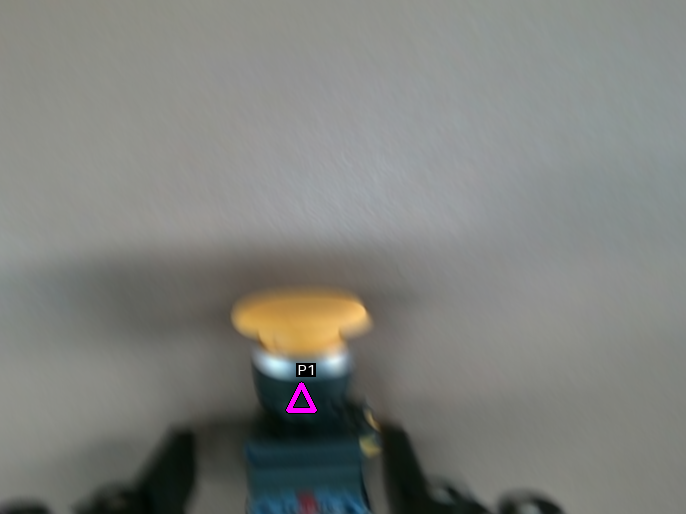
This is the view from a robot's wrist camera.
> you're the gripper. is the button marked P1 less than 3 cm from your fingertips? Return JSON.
{"answer": false}
